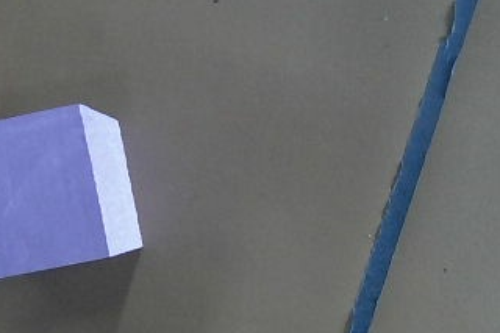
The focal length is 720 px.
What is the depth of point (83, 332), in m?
0.343
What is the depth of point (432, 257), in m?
0.336
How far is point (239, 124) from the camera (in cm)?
33.5
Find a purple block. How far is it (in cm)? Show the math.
Pixel: (36, 183)
Opposite edges: (22, 116), (52, 268)
Size in pixels = sqrt((52 - 22)**2 + (268 - 116)**2) = 155 px
Actual size ~ 5.9 cm
Depth = focal length * actual size / size in pixels = 720 * 5.9 / 155 = 27.4 cm
